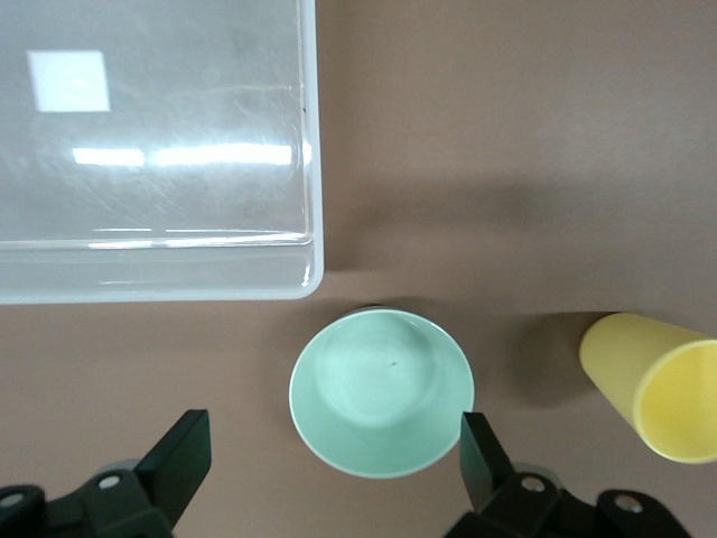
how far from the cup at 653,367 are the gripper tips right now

I'd put it at 7.5 in.

